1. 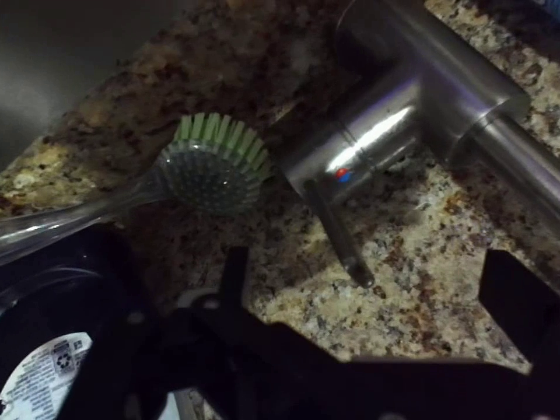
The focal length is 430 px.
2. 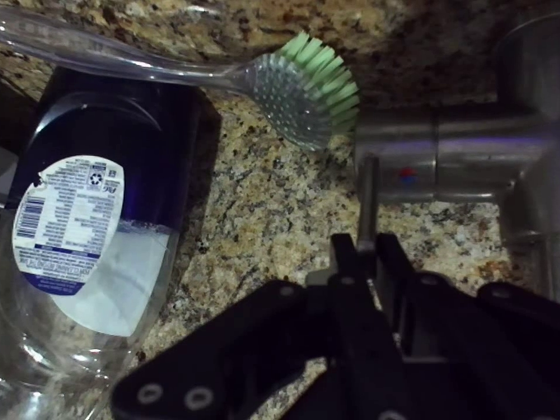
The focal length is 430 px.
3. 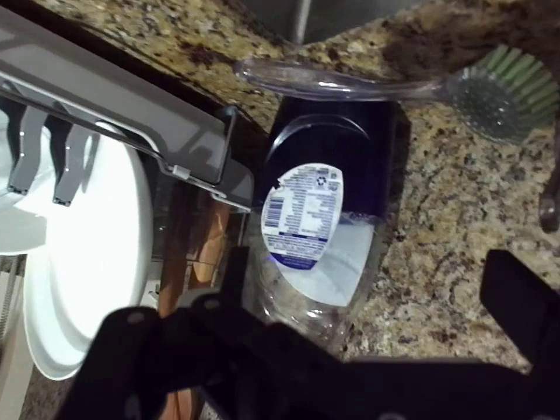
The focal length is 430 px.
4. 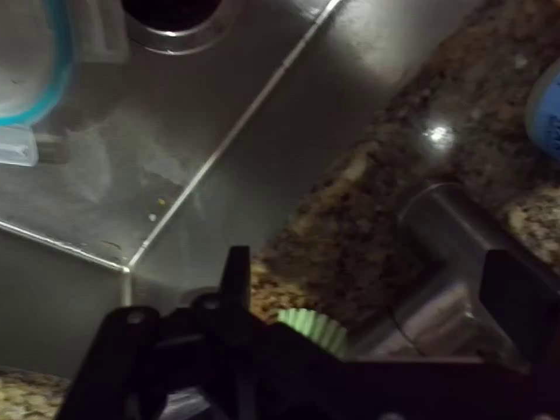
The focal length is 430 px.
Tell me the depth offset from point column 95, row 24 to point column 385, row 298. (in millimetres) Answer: About 78 millimeters.
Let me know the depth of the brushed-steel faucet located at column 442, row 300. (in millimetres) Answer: About 232 millimeters.
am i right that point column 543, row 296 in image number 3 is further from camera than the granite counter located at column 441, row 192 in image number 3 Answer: No.
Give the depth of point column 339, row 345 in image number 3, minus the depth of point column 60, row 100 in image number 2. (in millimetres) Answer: 100 millimeters.
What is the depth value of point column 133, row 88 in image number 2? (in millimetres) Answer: About 265 millimeters.
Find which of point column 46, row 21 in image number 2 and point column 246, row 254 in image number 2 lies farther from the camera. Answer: Point column 246, row 254 in image number 2.
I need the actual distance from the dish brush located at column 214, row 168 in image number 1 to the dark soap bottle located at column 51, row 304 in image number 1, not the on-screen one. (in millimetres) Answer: About 117 millimeters.
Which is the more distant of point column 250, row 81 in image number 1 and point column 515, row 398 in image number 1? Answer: Point column 250, row 81 in image number 1.
